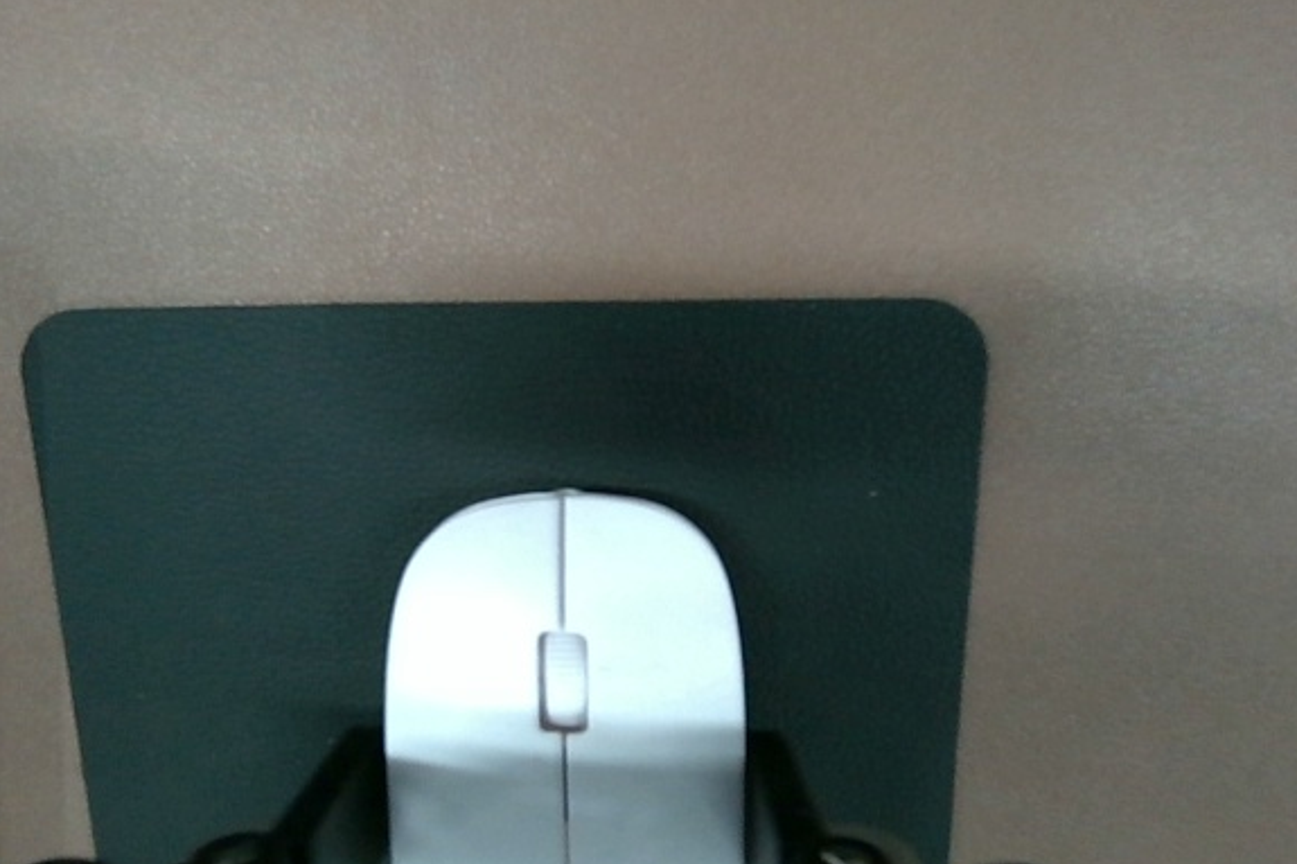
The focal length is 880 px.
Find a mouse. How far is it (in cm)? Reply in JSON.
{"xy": [569, 691], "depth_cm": 13.7}
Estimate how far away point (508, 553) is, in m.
0.137
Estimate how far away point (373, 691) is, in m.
0.154
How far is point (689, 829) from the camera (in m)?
0.139
